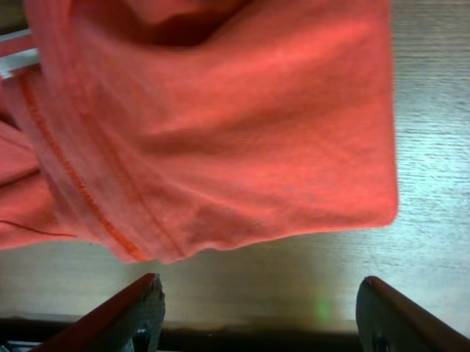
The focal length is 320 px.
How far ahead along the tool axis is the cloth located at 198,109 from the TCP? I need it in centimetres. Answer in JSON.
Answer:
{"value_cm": 9.0}
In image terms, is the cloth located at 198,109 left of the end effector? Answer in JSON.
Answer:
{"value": true}
